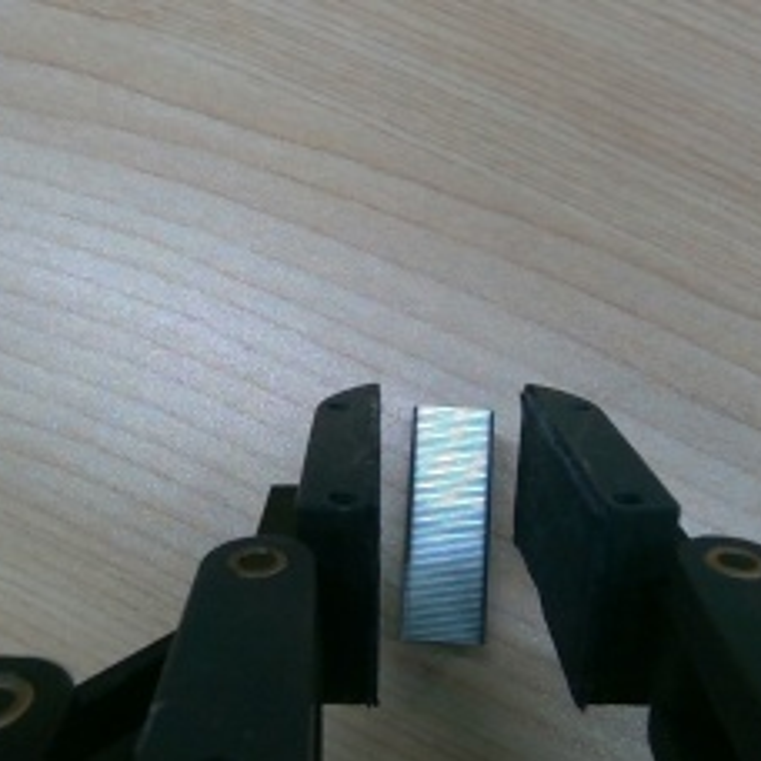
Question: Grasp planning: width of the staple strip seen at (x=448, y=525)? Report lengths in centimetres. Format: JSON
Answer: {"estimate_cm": 1.2}

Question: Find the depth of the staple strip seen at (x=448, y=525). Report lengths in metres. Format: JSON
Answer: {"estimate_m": 0.110}

